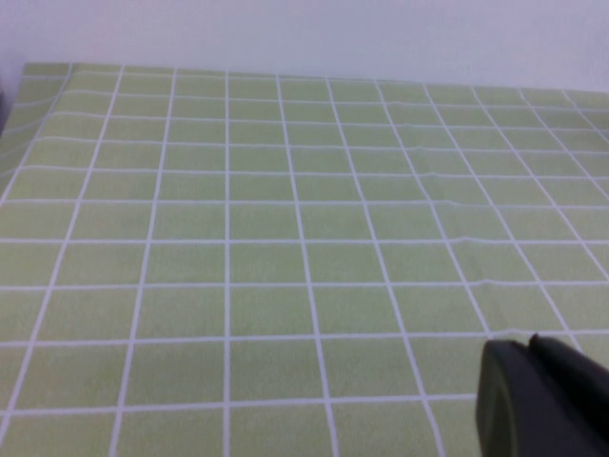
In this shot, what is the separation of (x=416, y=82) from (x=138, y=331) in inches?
16.05

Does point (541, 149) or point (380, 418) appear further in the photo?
point (541, 149)

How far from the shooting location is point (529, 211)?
428mm

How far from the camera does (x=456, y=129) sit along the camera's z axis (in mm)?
522

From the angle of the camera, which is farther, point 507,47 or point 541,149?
point 507,47

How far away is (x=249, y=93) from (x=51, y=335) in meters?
0.314

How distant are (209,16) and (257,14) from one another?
0.144 ft

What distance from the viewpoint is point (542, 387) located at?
0.304 ft

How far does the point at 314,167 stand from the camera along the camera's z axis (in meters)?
0.453

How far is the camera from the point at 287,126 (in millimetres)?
502

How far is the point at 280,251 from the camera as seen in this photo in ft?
1.208

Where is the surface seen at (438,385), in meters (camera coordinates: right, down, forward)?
(0.067, 0.076, 0.297)

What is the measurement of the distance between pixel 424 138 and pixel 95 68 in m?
0.316

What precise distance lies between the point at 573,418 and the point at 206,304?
261mm

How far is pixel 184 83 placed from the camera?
547mm

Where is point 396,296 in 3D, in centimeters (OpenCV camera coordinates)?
(5.3, 3.6, 34.5)

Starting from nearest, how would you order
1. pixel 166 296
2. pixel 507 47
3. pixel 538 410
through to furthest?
1. pixel 538 410
2. pixel 166 296
3. pixel 507 47

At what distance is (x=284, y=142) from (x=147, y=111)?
0.123 meters

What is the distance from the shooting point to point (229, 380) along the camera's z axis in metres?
0.288

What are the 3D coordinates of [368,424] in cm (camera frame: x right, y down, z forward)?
(2.9, 8.9, 27.6)

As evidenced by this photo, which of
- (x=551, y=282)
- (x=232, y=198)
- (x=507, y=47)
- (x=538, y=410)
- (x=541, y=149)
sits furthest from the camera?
(x=507, y=47)

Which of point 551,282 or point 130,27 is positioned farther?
point 130,27

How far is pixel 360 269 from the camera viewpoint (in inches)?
14.24
